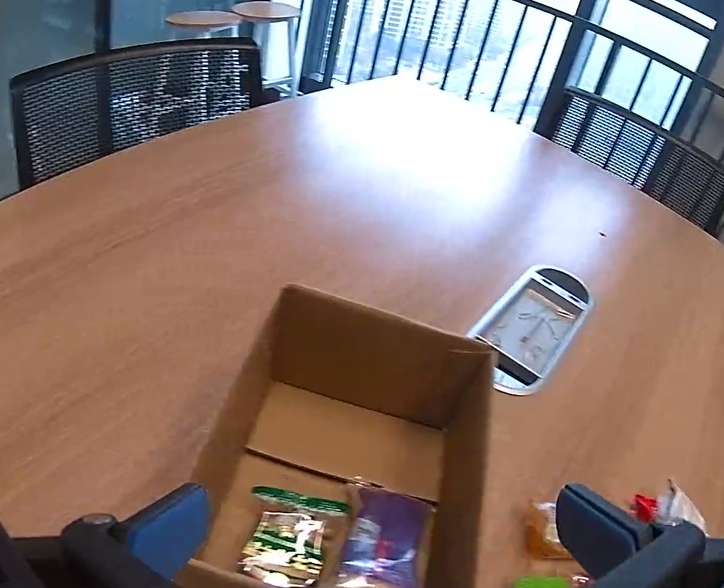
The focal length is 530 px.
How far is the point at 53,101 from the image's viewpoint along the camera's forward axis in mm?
700

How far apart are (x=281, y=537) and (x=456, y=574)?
0.345ft

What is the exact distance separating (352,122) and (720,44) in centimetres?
142.0

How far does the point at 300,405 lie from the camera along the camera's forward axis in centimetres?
40.0

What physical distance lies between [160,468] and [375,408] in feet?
0.563

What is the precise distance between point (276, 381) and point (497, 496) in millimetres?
196

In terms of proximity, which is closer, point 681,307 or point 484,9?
point 681,307

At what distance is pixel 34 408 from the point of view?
0.359m

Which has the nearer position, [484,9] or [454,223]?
[454,223]

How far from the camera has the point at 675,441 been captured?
1.504 ft

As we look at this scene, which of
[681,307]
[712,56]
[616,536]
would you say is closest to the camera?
[616,536]

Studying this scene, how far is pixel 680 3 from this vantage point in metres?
1.447

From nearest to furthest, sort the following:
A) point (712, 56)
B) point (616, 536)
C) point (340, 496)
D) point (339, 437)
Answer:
point (616, 536) < point (340, 496) < point (339, 437) < point (712, 56)

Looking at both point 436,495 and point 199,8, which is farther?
point 199,8

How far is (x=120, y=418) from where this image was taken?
0.371m

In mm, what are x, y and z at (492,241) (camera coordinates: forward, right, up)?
(666, 166, 69)

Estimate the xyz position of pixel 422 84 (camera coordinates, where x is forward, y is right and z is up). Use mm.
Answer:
(1152, 133, 485)

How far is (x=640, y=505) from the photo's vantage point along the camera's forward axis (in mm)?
378

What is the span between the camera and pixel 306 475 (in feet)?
1.172

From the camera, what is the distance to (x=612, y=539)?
97 millimetres

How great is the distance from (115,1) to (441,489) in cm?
209.9

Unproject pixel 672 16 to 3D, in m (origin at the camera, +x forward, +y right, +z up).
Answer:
(1.484, 1.083, 1.047)

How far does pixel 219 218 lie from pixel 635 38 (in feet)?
5.849
